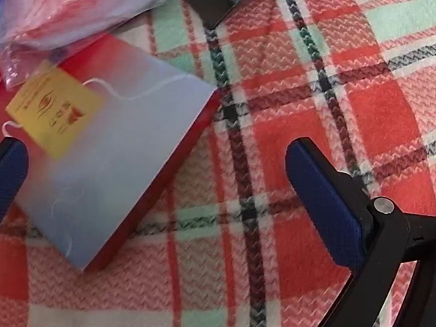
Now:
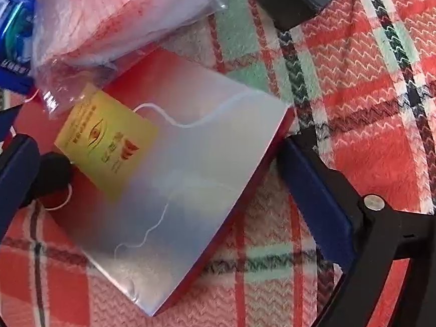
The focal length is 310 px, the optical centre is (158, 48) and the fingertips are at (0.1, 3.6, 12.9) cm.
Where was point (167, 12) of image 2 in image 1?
[117, 2]
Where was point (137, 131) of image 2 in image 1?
[84, 101]
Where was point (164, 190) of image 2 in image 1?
[103, 150]
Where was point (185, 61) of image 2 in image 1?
[128, 47]
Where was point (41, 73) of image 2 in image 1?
[2, 47]
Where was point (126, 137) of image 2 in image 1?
[73, 106]
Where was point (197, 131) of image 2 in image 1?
[136, 103]
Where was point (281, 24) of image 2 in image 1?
[208, 24]
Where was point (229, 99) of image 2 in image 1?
[165, 79]
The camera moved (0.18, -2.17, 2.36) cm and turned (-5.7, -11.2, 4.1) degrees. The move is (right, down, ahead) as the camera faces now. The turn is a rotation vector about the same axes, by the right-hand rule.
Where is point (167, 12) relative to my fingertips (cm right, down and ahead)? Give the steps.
Match in image 1: (117, 2)
Lens distortion: small
With the camera's turn undone = (117, 2) rotated by (5.7, 11.2, -4.1) degrees = (173, -29)
Parallax in y = -29 - 12 = -41 px
Pixels from centre = -29 - 48 = -77 px
Depth = (focal length * move down - pixels from centre * move ahead) / parallax = (310 * (-2.17) - (-77) * 2.36) / (-41) = (-672.7 - (-181.72)) / (-41) = -490.98 / (-41) = 12.0 cm
Right of the camera = (x - centre x) * depth / focal length = (167 - 158) * 12.0 / 310 = 0.3 cm
Down from the camera = (y - centre y) * depth / focal length = (12 - 48) * 12.0 / 310 = -1.4 cm
From the fingertips = (right, down, depth) - fingertips = (0.3, -1.4, 12.0) - (0.1, 3.6, 12.9) = (0.2, -5.0, -0.9) cm
Between the fingers? no
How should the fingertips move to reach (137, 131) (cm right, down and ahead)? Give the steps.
Match in image 1: (84, 101)
Lens distortion: small
With the camera's turn undone = (84, 101) rotated by (5.7, 11.2, -4.1) degrees = (149, 71)
Parallax in y = 71 - 131 = -60 px
Pixels from centre = 71 - 48 = 23 px
Depth = (focal length * move down - pixels from centre * move ahead) / parallax = (310 * (-2.17) - 23 * 2.36) / (-60) = (-672.7 - 54.28) / (-60) = -726.98 / (-60) = 12.1 cm
Right of the camera = (x - centre x) * depth / focal length = (137 - 158) * 12.1 / 310 = -0.8 cm
Down from the camera = (y - centre y) * depth / focal length = (131 - 48) * 12.1 / 310 = 3.2 cm
From the fingertips = (right, down, depth) - fingertips = (-0.8, 3.2, 12.1) - (0.1, 3.6, 12.9) = (-0.9, -0.4, -0.8) cm
Between the fingers? yes
